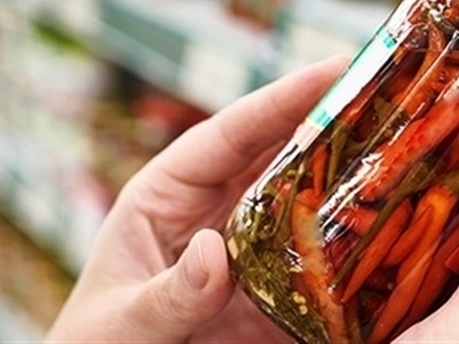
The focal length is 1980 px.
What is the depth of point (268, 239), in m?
0.59
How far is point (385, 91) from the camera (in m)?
0.58
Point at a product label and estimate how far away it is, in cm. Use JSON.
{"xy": [347, 86], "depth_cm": 59.0}
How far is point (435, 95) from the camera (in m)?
0.57
